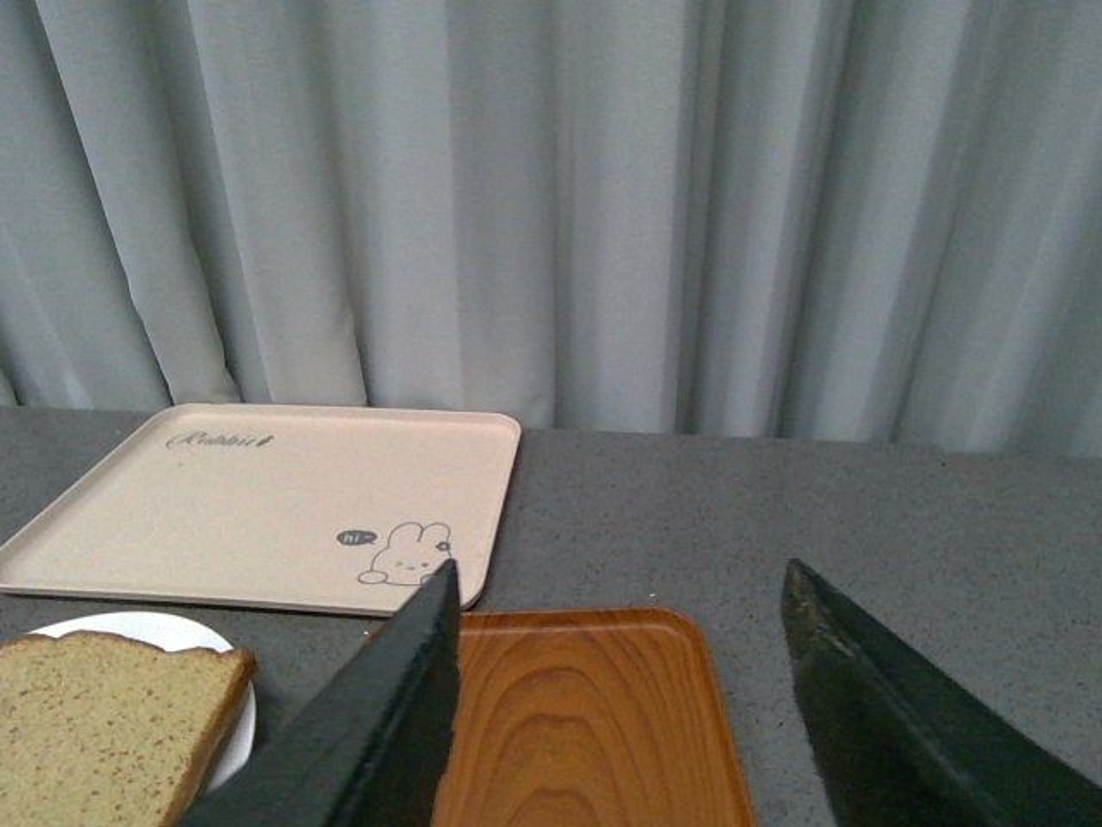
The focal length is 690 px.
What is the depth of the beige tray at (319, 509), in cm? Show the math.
Real size ≈ 37.7 cm
Opposite edges: (59, 498), (498, 517)
Size in pixels = √((498 − 59)² + (517 − 498)²) = 439 px
Depth = focal length × real size / size in pixels = 690 × 37.7 / 439 = 59.3 cm
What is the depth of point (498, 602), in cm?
48.5
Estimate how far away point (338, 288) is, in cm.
63.6
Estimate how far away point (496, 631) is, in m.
0.457
